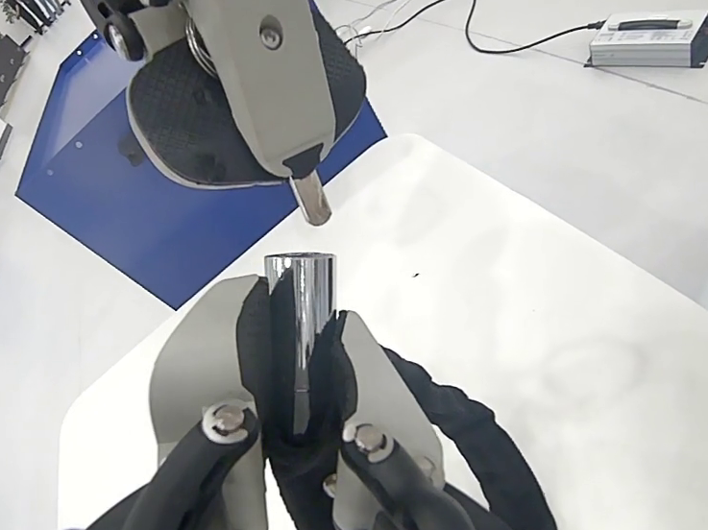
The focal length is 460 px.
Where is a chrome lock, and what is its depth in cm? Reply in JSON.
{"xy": [300, 307], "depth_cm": 12.2}
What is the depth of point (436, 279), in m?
0.405
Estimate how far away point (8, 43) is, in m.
5.917
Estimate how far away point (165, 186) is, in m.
0.571
